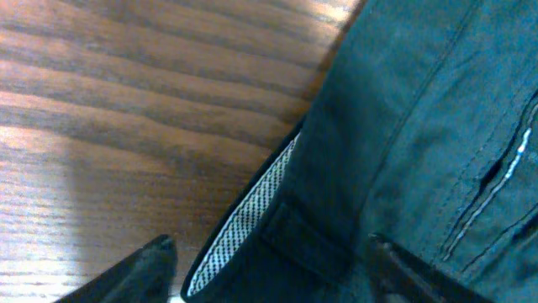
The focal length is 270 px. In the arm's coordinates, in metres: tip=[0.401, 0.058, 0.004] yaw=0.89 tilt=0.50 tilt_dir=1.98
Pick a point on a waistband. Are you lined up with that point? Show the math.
Waistband: pixel (244, 227)
Where the gripper would land: (263, 240)
Error right in the picture ≈ -0.008 m
Error up in the picture ≈ 0.005 m
Picture right, in the arm's axes = (cos(yaw), sin(yaw)) = (cos(0.89), sin(0.89)) = (0.629, 0.777)
Picture up, in the arm's axes = (-sin(yaw), cos(yaw)) = (-0.777, 0.629)
Move = error right × picture right + error up × picture up = -0.008 × (0.629, 0.777) + 0.005 × (-0.777, 0.629) = (-0.009, -0.003) m
Goal = tip + move = (0.401, 0.058) + (-0.009, -0.003) = (0.392, 0.055) m
Length of the move = √((-0.009)² + (-0.003)²) = 0.009 m
Lined up (within 0.02 m)? 0.009 < 0.02, so yes
